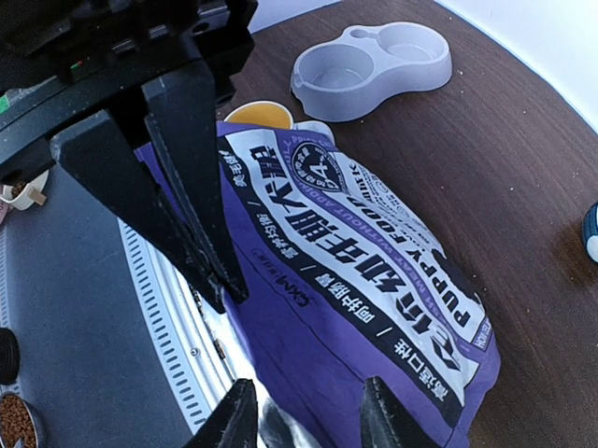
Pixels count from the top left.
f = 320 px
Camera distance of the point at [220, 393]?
About 33.6 cm
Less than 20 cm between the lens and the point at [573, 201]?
No
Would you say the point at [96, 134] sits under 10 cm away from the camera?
Yes
